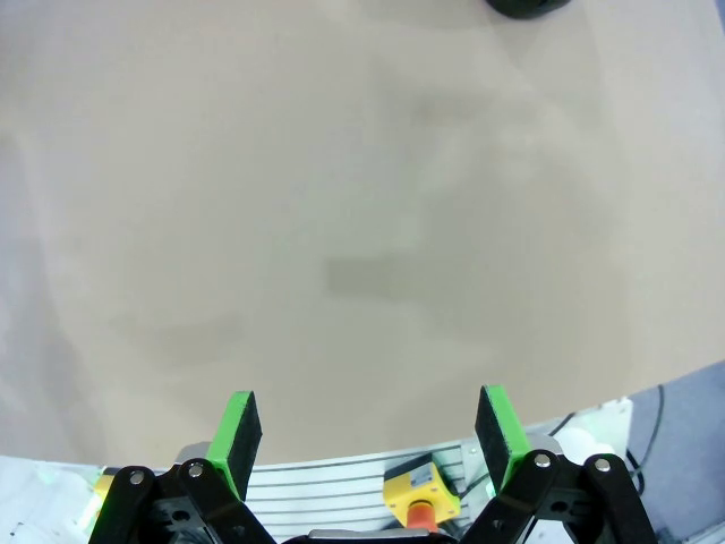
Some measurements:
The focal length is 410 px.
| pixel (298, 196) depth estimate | 27.4 cm |
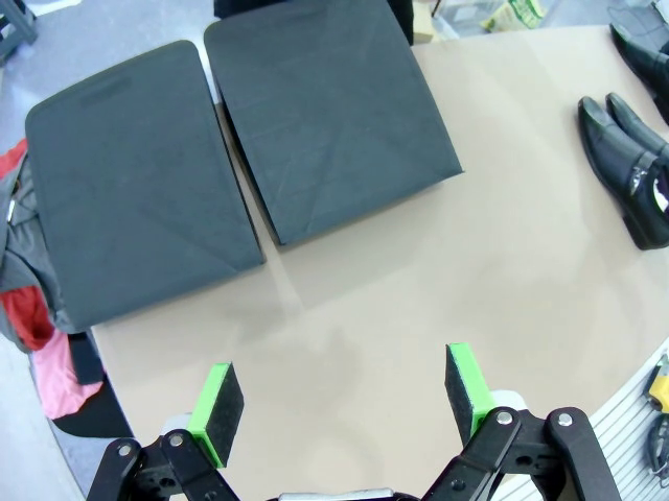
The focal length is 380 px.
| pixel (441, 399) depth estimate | 40.6 cm |
